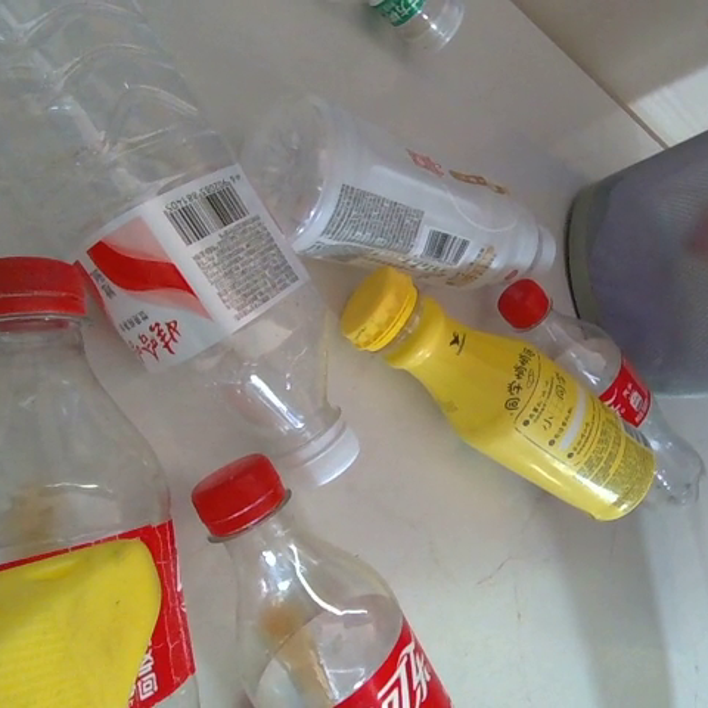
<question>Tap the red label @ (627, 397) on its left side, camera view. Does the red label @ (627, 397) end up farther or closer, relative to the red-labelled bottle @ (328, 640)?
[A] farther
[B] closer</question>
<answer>[A] farther</answer>
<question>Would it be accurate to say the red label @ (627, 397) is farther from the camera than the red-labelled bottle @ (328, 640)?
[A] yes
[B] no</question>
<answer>[A] yes</answer>
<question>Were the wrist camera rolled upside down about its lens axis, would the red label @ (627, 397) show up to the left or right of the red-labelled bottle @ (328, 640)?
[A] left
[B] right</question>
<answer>[A] left</answer>
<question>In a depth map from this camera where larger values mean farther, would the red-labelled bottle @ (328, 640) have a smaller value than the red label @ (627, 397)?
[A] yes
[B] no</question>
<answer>[A] yes</answer>
